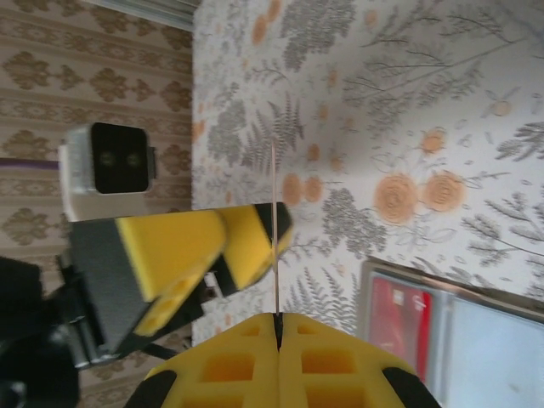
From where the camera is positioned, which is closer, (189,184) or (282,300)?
(282,300)

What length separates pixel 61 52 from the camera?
62.0 cm

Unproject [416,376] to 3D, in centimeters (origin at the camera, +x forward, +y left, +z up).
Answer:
(6.0, -2.6, -3.2)

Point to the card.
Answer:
(274, 212)

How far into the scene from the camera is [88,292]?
0.140 meters

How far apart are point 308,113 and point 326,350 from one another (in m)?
0.328

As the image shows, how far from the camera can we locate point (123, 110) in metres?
0.681

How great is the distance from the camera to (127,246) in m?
0.128

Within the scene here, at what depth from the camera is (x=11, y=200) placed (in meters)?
0.583

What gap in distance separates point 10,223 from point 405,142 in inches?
26.00

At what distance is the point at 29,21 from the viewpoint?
59.3 cm

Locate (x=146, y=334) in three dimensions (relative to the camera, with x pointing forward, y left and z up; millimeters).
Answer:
(148, 57, -59)

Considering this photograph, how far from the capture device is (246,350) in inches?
2.79

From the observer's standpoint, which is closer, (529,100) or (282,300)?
(529,100)

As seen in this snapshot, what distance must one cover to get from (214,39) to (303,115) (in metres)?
0.328

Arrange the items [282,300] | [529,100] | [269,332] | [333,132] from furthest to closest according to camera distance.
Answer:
[282,300] → [333,132] → [529,100] → [269,332]

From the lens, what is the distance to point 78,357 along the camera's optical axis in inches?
6.13

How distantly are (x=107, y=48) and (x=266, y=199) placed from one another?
49.7 cm
